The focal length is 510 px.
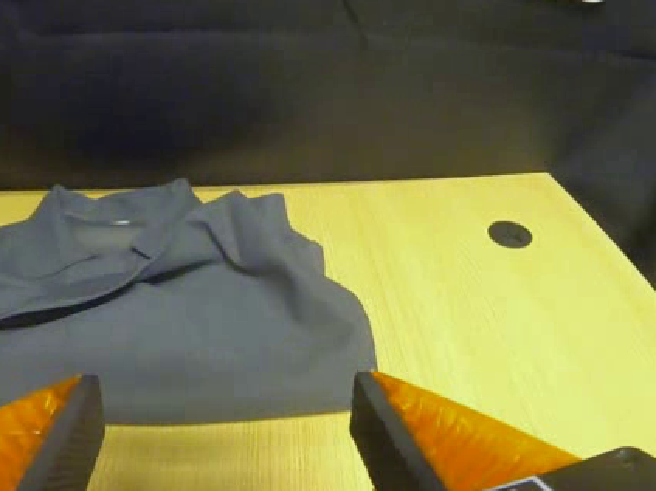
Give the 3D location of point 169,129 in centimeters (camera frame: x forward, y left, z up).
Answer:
(50.8, 17.1, 14.3)

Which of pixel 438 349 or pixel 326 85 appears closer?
pixel 438 349

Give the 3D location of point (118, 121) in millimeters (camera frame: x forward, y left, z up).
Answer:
(485, 224, 150)

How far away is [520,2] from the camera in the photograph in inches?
17.36

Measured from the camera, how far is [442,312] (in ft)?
1.478

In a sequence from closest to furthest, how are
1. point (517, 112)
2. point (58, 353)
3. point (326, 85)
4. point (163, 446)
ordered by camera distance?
1. point (163, 446)
2. point (58, 353)
3. point (326, 85)
4. point (517, 112)

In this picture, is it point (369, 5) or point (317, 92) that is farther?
point (317, 92)

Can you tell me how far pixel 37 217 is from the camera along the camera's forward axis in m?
0.497

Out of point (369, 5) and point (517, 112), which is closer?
point (369, 5)

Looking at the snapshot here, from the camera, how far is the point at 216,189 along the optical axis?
0.599 metres

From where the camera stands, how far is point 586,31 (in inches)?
19.07

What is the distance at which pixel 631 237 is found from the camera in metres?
0.704

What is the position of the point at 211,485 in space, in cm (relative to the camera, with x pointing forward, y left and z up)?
(29.0, 6.5, -18.5)

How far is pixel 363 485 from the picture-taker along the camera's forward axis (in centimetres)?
30.0

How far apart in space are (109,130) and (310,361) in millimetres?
353

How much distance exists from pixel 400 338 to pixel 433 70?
31.4 cm

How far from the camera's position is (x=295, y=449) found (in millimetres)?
321

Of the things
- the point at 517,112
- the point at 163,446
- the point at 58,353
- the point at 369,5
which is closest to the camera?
the point at 163,446

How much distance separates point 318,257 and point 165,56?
0.267 m

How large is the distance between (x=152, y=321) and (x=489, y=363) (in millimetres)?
291

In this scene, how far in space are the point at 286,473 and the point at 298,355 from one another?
0.109 metres

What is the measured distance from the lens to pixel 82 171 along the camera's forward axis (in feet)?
1.780

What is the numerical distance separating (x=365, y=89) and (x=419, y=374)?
330 millimetres
